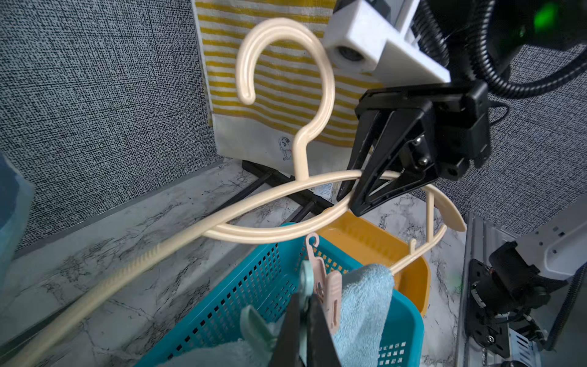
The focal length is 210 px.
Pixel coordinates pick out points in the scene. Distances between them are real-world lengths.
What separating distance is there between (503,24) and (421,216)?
0.533 meters

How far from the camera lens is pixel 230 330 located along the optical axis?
1.031 ft

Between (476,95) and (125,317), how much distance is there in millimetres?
489

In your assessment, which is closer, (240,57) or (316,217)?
(240,57)

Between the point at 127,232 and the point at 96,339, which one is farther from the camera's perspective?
the point at 127,232

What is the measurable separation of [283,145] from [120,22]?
35.0 cm

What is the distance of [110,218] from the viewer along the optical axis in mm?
432

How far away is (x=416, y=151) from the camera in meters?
0.159

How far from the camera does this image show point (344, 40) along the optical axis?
4.54 inches

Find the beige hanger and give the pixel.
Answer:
(273, 194)

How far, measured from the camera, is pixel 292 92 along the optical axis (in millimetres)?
340

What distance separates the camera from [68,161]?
390mm

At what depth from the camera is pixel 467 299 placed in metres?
0.437

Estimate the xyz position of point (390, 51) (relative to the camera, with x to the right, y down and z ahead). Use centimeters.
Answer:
(5.6, -7.9, 12.7)

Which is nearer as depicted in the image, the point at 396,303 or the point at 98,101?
the point at 396,303

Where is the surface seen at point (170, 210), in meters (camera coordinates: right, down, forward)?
(-0.299, 0.050, 0.472)

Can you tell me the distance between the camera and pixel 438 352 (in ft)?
1.195

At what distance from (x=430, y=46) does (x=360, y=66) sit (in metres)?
0.066
